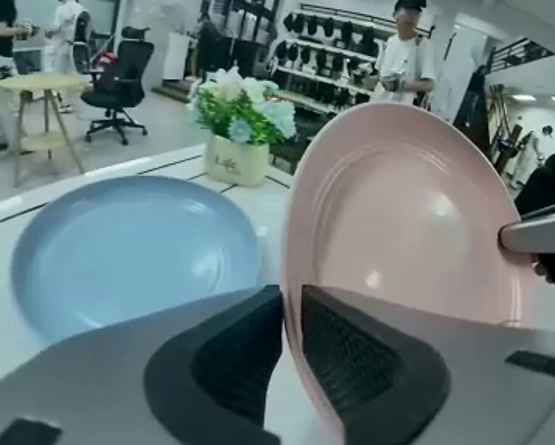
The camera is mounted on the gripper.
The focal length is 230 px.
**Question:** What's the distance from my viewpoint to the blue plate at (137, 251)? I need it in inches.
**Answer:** About 9.9 in from the camera.

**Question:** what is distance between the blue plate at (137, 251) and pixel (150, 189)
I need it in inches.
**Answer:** Around 3.8 in.

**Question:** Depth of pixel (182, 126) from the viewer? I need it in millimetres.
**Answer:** Depth: 2790 mm.

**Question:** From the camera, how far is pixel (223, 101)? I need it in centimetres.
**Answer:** It's about 34.7 cm away.

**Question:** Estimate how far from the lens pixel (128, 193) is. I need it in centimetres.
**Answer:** I'd say 29.3 cm.

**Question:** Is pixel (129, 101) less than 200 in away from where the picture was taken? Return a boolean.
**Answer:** true

